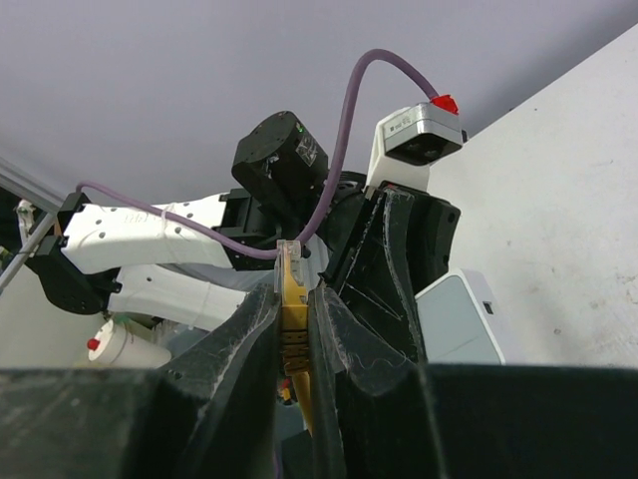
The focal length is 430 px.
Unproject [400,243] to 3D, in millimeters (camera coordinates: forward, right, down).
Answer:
(299, 55, 3)

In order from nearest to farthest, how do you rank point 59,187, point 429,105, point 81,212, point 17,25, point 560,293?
1. point 429,105
2. point 81,212
3. point 560,293
4. point 17,25
5. point 59,187

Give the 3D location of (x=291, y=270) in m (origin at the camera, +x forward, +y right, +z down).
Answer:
(0.139, -0.009, 0.010)

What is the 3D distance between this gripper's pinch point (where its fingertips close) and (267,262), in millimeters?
279

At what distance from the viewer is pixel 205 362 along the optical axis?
78 millimetres

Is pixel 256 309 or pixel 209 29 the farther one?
pixel 209 29

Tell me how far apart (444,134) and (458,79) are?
0.464m

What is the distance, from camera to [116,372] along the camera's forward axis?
0.106 ft

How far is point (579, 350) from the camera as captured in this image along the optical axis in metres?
0.458

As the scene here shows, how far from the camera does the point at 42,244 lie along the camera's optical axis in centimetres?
43.5

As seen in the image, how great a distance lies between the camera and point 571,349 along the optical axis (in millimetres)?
464

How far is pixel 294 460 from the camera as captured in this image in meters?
0.617

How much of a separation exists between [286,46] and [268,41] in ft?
0.088

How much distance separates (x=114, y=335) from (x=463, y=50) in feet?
2.775

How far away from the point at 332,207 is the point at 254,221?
3.50 inches

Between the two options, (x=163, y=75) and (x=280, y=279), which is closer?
(x=280, y=279)

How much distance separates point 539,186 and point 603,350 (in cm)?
23.9

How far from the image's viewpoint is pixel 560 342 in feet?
1.554

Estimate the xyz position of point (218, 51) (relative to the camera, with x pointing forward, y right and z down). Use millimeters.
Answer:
(622, -147, -273)

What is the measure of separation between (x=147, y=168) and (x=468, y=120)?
56.0 centimetres

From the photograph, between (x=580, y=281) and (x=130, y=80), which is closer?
(x=580, y=281)

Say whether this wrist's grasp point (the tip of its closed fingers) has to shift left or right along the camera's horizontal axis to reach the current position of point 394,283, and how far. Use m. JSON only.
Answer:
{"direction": "right", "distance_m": 0.059}

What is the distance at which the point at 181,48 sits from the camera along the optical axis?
24.13 inches

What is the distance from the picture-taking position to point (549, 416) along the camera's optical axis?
3.2cm

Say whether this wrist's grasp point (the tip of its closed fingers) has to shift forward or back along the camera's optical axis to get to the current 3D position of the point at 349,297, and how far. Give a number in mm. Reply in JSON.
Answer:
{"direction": "forward", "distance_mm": 171}

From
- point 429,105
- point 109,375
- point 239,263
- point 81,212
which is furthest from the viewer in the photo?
point 81,212

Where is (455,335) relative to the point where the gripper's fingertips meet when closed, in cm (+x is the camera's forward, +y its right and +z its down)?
(11.6, 9.1, 4.0)
